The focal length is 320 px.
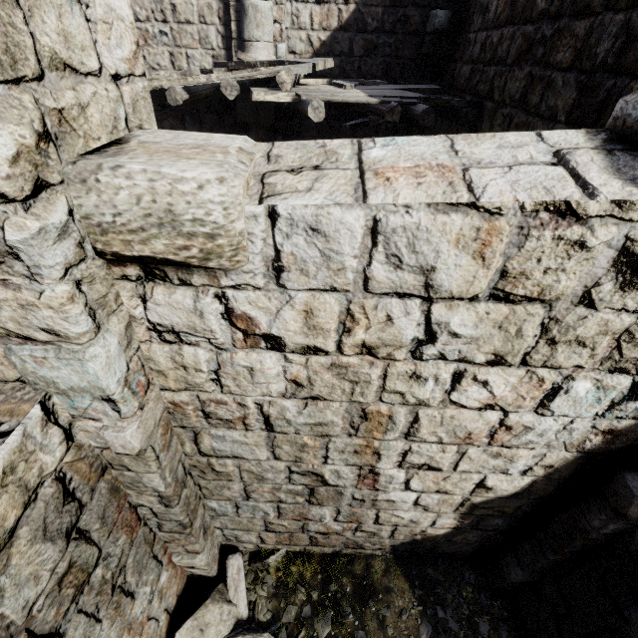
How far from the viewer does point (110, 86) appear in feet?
5.14

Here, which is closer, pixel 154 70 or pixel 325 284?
pixel 325 284

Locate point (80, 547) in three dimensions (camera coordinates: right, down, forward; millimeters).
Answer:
(-1549, 1485, 2070)

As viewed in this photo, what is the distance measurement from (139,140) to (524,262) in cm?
201

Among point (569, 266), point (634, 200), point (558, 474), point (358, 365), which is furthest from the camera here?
point (558, 474)

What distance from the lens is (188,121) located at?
9.34 m

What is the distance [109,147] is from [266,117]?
27.6 ft

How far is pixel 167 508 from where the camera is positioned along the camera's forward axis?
279 centimetres

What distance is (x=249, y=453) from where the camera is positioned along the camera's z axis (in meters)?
2.82

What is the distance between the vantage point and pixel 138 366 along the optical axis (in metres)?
1.99

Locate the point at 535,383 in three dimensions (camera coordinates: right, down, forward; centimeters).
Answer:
(142, 42, 209)

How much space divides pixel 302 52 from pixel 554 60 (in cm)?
664

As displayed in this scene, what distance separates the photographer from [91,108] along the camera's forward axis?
1.45m

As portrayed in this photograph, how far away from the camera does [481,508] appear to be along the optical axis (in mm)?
3402

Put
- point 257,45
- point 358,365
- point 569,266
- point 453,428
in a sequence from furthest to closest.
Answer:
point 257,45
point 453,428
point 358,365
point 569,266

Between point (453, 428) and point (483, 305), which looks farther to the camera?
point (453, 428)

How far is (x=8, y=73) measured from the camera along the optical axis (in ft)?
3.45

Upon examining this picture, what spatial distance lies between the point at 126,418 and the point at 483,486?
3152mm

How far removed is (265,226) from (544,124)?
4500 mm

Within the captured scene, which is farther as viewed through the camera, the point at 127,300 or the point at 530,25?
the point at 530,25

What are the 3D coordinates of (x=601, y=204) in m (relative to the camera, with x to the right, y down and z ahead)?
(1.20, -0.48, 1.35)

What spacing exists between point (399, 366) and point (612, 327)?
1.18 m

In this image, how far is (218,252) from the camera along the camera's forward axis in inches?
58.2
